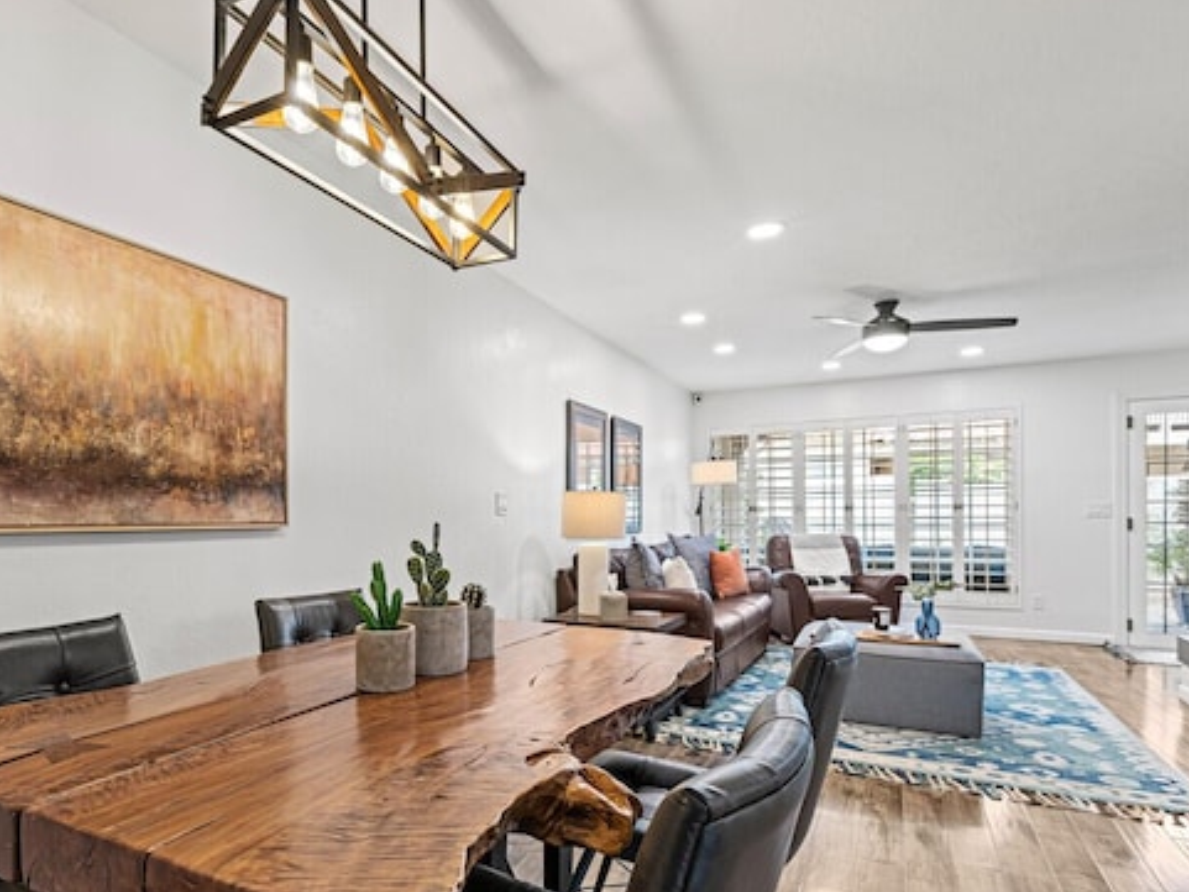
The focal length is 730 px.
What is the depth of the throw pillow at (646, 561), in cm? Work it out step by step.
Opposite edges: (638, 539), (638, 589)
True size ~ 34.2 cm
Apparent size = 589 - 539 = 50 px
Distance from the camera = focal length * true size / apparent size = 730 * 34.2 / 50 = 499.3 cm
